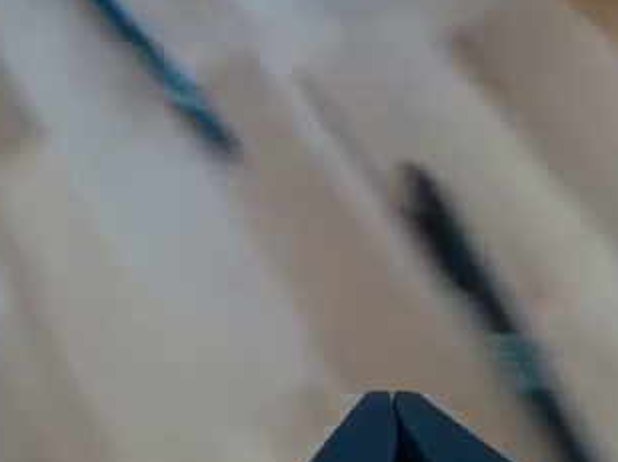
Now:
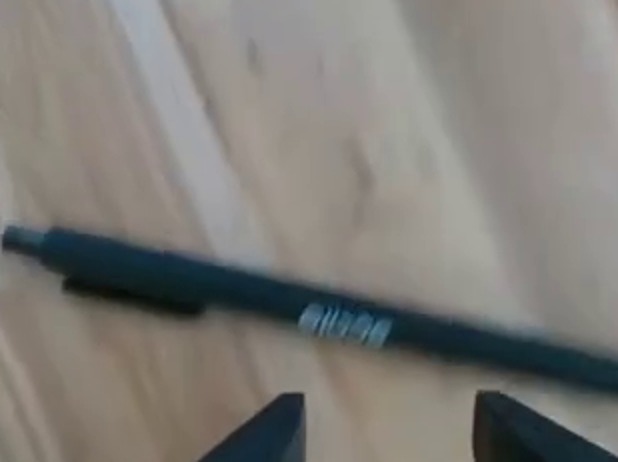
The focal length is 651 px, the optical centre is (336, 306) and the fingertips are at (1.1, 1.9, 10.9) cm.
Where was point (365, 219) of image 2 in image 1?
[548, 294]
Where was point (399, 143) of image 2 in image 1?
[560, 242]
